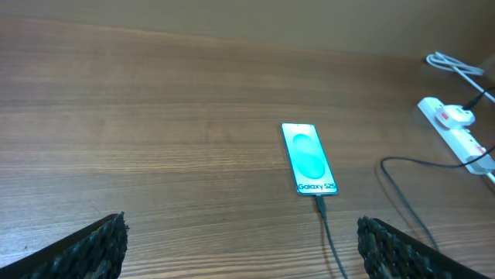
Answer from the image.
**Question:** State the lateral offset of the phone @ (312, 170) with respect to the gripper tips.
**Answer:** right: 10.7 cm

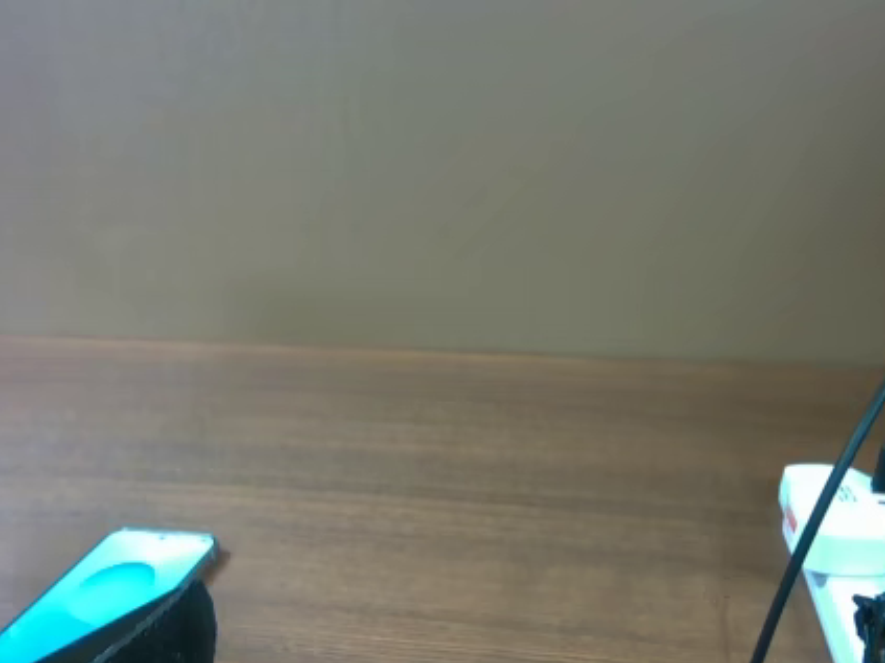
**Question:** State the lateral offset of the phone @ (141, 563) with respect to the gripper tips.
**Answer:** left: 21.9 cm

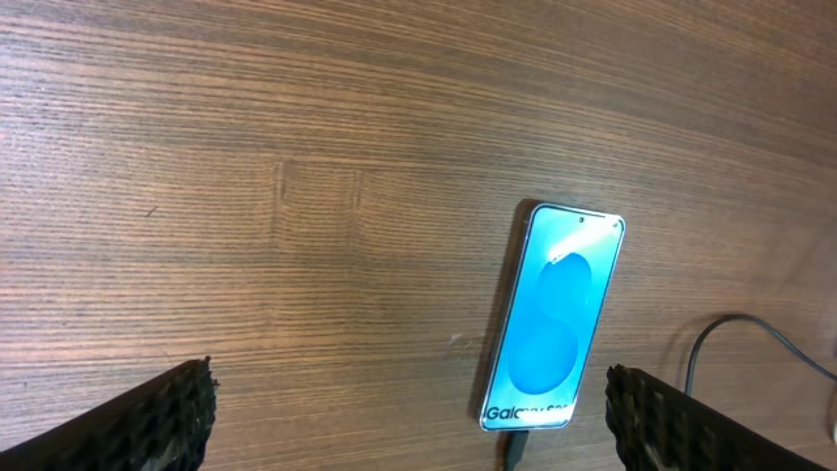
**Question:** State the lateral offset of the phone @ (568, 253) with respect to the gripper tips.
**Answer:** right: 9.0 cm

